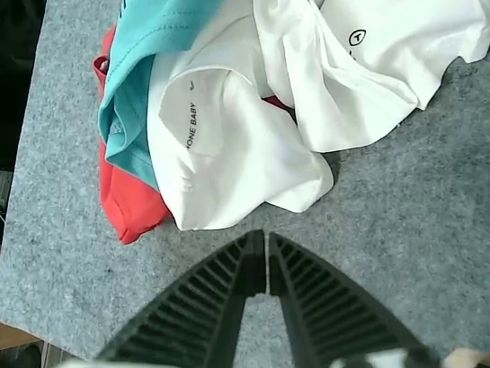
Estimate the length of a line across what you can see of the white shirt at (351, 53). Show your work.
Real size ≈ 12.0 cm
Endpoints: (263, 53), (485, 53)
Size in pixels = 485 - 263 = 222 px
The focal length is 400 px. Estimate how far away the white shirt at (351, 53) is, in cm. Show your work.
Depth = focal length × real size / size in pixels = 400 × 12.0 / 222 = 21.6 cm
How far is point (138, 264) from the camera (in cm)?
32.3
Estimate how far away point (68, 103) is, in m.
0.39
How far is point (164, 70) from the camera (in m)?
0.21
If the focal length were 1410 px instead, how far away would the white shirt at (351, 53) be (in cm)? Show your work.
Depth = focal length × real size / size in pixels = 1410 × 12.0 / 222 = 76.2 cm
